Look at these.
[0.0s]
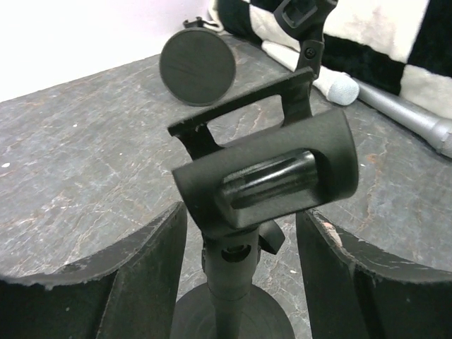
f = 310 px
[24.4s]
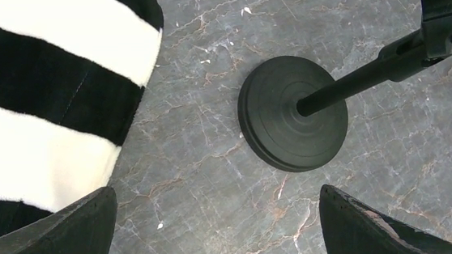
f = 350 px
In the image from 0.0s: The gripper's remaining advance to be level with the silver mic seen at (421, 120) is 10.0 in.
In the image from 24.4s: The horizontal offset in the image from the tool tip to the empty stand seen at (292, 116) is 2.7 in to the right.
